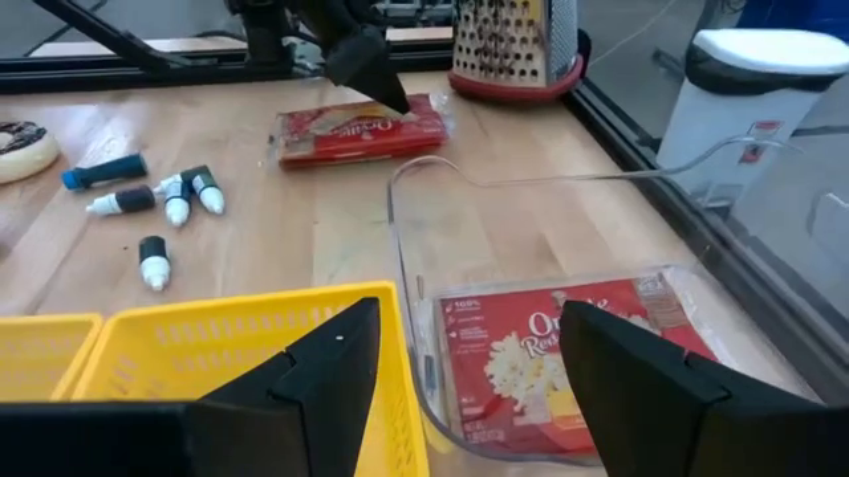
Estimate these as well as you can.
Relative to the camera, where is the red food packet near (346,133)? Axes are x right, y up, z backward; units are mm.
Answer: (-77, 106, -416)
